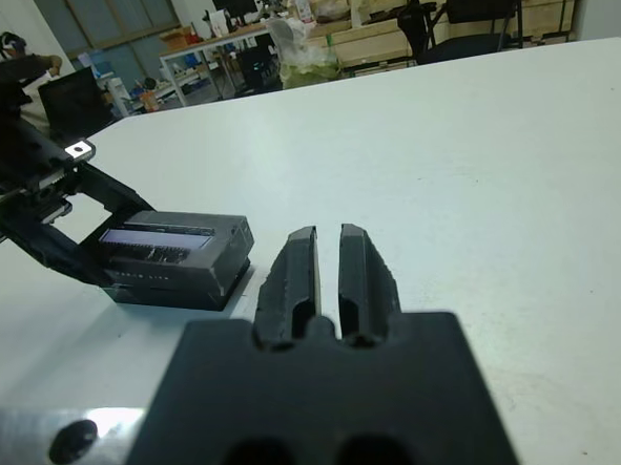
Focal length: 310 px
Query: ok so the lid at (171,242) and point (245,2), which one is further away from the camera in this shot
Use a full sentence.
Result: Measured from the camera, the farther of the lid at (171,242) and point (245,2) is point (245,2).
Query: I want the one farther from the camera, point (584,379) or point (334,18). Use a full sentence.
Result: Of point (584,379) and point (334,18), the one farther from the camera is point (334,18).
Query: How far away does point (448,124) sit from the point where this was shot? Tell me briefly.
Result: The picture puts point (448,124) at a depth of 37 cm.
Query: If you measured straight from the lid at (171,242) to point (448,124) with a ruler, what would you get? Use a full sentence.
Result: distance from the lid at (171,242) to point (448,124) is roughly 33 cm
